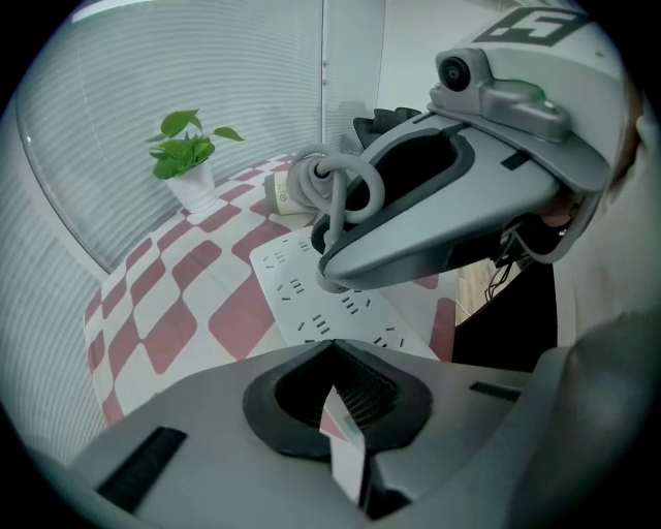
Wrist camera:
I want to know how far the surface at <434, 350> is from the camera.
12.8 cm.
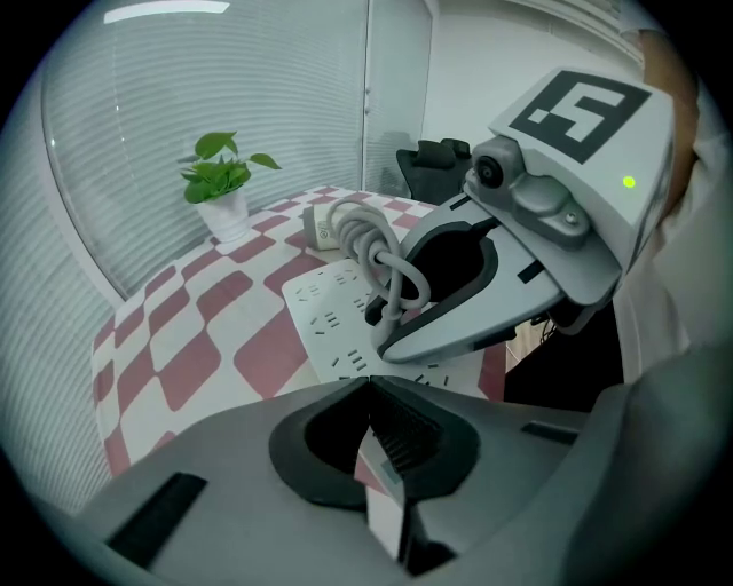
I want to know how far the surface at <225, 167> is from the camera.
22.9 cm.
